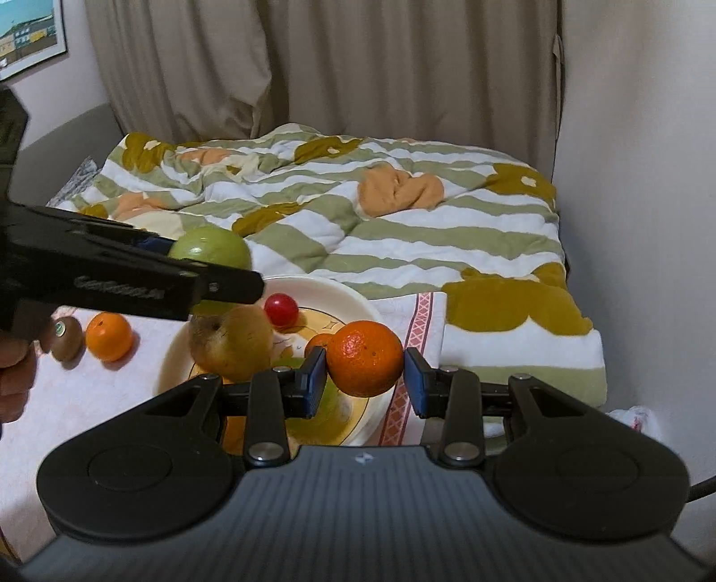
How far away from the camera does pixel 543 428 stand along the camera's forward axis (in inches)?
2.26

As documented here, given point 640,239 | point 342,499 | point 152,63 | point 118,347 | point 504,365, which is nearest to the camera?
point 342,499

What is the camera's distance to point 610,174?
0.631m

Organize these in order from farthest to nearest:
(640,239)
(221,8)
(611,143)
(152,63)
(152,63) > (221,8) > (611,143) > (640,239)

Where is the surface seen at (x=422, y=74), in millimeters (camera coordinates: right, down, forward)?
(228, -760, 1093)

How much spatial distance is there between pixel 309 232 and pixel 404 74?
2.733ft

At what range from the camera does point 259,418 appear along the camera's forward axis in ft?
0.228

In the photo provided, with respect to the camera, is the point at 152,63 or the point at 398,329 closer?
the point at 398,329

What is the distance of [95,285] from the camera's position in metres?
0.085

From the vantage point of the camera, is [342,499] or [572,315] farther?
[572,315]

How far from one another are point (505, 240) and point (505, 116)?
2.551 feet

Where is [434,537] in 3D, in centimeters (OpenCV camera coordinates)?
(1.0, 3.7, 3.5)

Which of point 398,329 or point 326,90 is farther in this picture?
point 326,90

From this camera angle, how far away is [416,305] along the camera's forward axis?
1.111ft

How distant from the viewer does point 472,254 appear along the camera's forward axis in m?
0.650

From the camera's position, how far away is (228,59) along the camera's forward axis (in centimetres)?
107.0

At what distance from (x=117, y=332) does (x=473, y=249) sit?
63.0 centimetres

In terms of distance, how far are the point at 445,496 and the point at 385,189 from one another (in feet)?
2.677

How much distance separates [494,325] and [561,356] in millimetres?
100

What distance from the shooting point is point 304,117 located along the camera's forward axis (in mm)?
1321

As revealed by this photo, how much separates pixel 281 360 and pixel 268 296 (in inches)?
2.73

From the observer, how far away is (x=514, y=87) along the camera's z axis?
3.389 ft

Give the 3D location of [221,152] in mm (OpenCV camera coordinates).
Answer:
(-521, -454, 1102)
